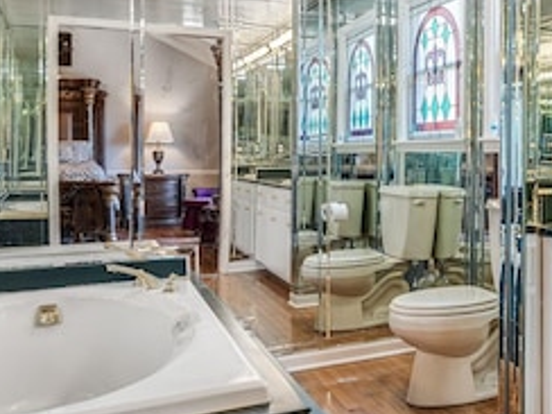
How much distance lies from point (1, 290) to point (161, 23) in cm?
136

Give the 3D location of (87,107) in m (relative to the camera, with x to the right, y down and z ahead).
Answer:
(-0.80, -0.45, 3.28)

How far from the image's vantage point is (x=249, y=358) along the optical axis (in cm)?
194

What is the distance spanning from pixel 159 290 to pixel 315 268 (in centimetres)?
130

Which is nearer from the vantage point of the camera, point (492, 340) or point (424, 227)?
point (492, 340)

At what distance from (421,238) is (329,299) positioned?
598 mm

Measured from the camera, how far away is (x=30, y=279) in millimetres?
2749

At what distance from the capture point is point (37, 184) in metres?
3.39

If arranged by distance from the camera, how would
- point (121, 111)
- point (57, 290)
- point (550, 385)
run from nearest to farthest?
point (550, 385)
point (57, 290)
point (121, 111)

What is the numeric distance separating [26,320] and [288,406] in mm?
1206

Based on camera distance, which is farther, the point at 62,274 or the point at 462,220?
the point at 462,220

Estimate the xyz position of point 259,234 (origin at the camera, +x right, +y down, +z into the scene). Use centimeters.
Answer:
(-6, 15, 385)

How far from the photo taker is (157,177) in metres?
3.37

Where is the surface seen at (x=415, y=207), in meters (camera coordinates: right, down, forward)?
(0.75, 0.00, 3.50)

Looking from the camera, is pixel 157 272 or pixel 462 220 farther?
pixel 462 220

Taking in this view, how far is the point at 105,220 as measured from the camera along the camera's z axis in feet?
11.0

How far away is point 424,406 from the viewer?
2.74 m

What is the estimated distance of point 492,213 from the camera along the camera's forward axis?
3.12 metres

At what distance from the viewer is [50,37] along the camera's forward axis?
3306mm

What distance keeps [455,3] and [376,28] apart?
497mm

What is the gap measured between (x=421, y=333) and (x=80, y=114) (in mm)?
1838

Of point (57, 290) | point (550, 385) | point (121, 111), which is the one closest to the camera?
point (550, 385)

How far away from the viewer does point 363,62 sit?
3743 mm
